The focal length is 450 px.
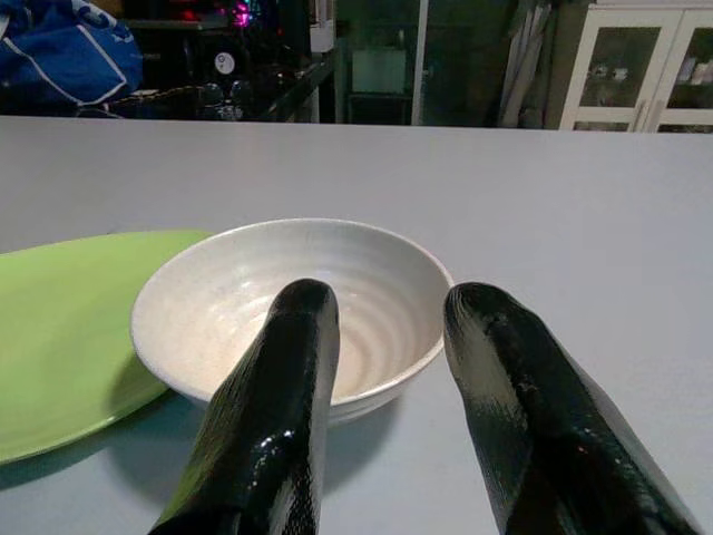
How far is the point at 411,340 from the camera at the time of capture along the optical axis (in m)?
0.22

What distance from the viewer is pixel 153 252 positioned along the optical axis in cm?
33.5

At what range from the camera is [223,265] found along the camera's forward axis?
0.25 meters

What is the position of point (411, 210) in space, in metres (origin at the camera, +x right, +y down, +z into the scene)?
(0.053, -0.049, 0.422)

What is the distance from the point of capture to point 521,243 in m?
0.37

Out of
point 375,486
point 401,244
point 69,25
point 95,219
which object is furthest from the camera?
point 69,25

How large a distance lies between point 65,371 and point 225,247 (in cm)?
10.7

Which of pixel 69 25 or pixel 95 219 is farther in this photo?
pixel 69 25

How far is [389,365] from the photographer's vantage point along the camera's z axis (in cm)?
22.0

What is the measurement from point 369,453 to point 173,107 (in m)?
0.97

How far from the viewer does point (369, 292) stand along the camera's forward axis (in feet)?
0.83

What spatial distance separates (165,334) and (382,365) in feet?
0.35

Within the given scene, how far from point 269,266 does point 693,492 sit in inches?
8.74

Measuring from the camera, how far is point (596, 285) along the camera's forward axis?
0.31m

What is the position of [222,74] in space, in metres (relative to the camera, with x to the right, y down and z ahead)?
(-0.300, -0.427, 1.013)

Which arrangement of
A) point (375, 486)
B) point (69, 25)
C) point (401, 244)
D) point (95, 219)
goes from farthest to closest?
point (69, 25)
point (95, 219)
point (401, 244)
point (375, 486)

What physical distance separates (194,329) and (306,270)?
0.228ft

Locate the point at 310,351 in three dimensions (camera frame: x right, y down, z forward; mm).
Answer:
(-7, 14, 71)

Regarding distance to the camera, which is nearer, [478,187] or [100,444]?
[100,444]

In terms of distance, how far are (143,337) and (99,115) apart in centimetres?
86.4

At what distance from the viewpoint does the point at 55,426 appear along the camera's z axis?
0.20 metres

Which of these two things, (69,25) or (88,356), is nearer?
(88,356)

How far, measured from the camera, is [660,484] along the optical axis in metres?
0.06
